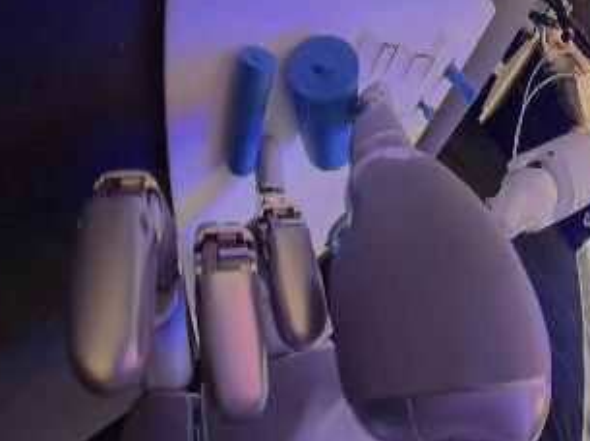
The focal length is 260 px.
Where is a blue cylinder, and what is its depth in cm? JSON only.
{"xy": [254, 72], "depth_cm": 8.8}
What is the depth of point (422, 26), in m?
0.184
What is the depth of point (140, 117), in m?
0.082
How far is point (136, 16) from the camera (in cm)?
6.0
